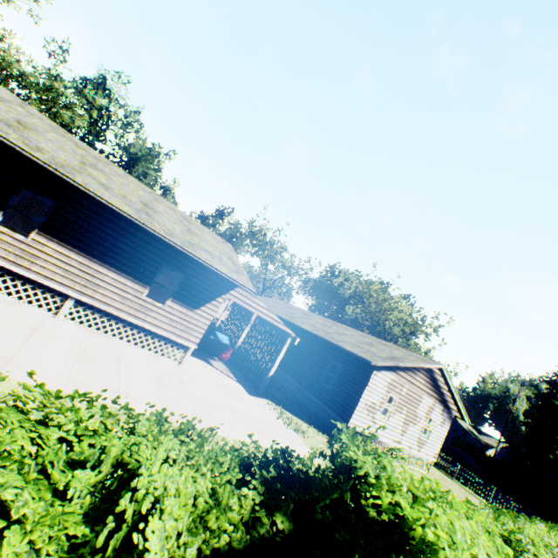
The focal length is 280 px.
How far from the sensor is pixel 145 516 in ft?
6.81

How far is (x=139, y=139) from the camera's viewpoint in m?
73.4

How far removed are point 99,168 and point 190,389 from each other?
997 cm

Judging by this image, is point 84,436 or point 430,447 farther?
point 430,447

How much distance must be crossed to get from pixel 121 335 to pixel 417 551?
38.8 ft

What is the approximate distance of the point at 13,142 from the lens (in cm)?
795

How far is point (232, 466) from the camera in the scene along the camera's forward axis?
3057 mm

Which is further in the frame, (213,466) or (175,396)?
(175,396)

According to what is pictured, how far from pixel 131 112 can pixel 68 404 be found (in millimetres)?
85112

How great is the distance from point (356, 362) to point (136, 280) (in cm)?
1233

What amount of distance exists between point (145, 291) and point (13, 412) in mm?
9955

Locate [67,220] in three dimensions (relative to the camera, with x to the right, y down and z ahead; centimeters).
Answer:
(-745, -207, 984)

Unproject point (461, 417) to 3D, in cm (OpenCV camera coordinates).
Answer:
(1335, 1010, 2039)

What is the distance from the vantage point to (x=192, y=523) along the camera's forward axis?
2236 millimetres

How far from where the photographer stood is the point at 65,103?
4081 cm

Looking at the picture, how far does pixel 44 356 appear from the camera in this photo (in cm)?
730

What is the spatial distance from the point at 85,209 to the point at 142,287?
342 centimetres

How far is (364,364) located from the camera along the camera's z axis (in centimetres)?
1570

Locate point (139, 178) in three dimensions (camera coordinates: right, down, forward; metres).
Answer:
(-38.01, -27.52, 76.25)

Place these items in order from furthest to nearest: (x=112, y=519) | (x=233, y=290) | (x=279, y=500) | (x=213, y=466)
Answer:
1. (x=233, y=290)
2. (x=213, y=466)
3. (x=279, y=500)
4. (x=112, y=519)

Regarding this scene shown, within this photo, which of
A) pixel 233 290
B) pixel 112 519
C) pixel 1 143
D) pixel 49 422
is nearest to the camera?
pixel 112 519

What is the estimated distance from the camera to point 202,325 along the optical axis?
41.8ft

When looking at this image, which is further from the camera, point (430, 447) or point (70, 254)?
point (430, 447)
